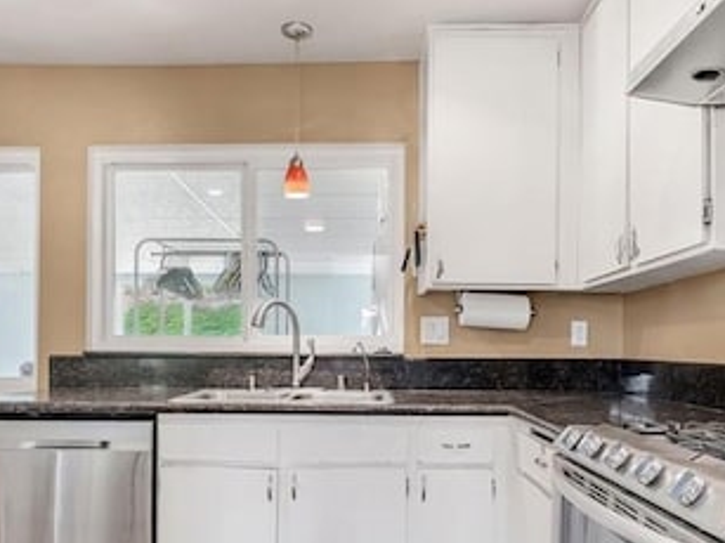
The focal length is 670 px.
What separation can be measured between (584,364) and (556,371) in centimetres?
13

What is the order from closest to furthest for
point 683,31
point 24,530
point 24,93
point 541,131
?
point 683,31
point 24,530
point 541,131
point 24,93

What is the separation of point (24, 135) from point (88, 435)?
1.60 m

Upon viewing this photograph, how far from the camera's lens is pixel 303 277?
310 centimetres

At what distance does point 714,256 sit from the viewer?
1.79 metres

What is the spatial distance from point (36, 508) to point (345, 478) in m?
1.12

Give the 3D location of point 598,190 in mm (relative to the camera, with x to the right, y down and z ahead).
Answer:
(854, -282, 2470)

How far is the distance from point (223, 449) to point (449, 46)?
1.80m

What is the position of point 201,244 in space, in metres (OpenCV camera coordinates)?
(-0.75, -0.11, 3.15)

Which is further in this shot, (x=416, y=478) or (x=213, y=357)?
(x=213, y=357)

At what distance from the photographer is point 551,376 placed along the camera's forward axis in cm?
294

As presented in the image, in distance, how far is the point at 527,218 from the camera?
2.71 metres

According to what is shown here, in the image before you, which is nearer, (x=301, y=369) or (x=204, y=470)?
(x=204, y=470)

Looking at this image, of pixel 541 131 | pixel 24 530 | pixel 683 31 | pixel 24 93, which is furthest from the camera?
pixel 24 93

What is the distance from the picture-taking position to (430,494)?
7.53ft

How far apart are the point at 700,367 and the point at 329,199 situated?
67.2 inches

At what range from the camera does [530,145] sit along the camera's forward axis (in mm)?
2724

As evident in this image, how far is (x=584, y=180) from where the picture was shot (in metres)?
2.65

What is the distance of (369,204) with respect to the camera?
3147 mm

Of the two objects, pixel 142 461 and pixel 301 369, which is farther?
pixel 301 369

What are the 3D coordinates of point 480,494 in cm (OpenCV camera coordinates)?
(42, 80, 230)

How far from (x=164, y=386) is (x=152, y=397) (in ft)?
1.34

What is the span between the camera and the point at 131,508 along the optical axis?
2.28m
